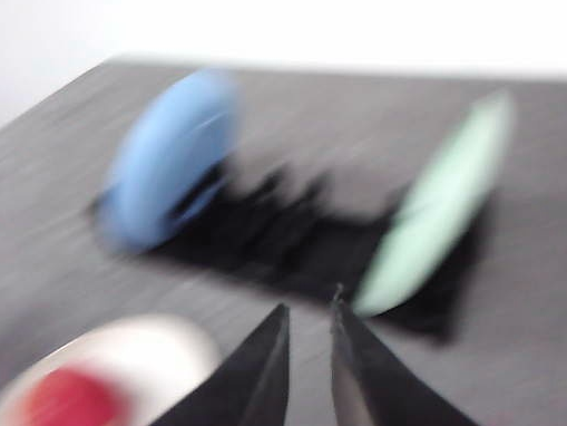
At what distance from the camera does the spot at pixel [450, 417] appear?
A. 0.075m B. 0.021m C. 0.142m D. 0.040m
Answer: A. 0.075m
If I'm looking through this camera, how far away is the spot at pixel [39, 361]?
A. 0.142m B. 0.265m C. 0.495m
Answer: C. 0.495m
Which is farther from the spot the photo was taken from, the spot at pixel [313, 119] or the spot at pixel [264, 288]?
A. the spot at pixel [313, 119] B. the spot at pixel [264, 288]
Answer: A. the spot at pixel [313, 119]
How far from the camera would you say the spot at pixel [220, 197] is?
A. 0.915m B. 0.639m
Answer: B. 0.639m
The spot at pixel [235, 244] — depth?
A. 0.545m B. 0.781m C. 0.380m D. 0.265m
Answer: A. 0.545m
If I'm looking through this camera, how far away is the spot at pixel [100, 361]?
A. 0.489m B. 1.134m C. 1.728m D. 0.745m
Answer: A. 0.489m
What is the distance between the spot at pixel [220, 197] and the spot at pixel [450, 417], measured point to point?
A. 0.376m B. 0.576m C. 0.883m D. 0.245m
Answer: B. 0.576m
